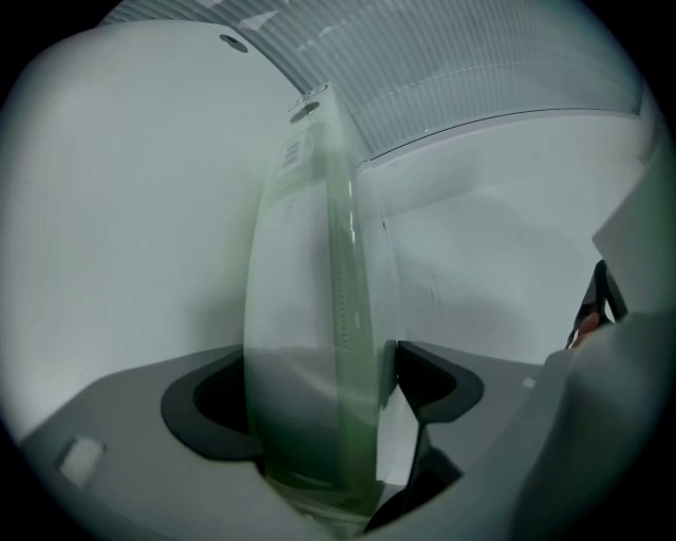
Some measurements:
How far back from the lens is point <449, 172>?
44.9 centimetres.
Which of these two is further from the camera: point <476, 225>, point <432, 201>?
Point <432, 201>.
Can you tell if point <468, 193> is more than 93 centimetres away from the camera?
No.
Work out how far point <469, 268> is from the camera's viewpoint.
44.4 centimetres.
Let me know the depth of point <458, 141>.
34.2 centimetres.
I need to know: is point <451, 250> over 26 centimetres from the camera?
Yes.
